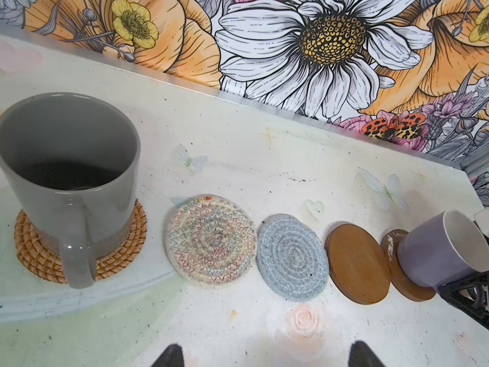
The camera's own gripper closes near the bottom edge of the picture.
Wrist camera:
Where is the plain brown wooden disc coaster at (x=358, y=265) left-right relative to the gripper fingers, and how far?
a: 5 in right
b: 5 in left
a
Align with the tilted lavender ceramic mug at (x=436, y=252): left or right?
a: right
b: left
a
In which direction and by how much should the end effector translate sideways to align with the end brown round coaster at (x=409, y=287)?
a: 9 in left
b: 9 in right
b
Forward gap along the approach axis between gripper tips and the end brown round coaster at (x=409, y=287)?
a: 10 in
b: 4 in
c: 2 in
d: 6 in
a
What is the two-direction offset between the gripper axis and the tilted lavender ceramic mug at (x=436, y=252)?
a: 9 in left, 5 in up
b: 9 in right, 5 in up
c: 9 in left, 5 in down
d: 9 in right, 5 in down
d
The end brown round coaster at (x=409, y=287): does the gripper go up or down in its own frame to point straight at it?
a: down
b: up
a
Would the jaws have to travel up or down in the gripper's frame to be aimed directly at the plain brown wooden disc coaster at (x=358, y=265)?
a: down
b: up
a
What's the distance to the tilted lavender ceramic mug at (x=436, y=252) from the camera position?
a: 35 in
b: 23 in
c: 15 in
c
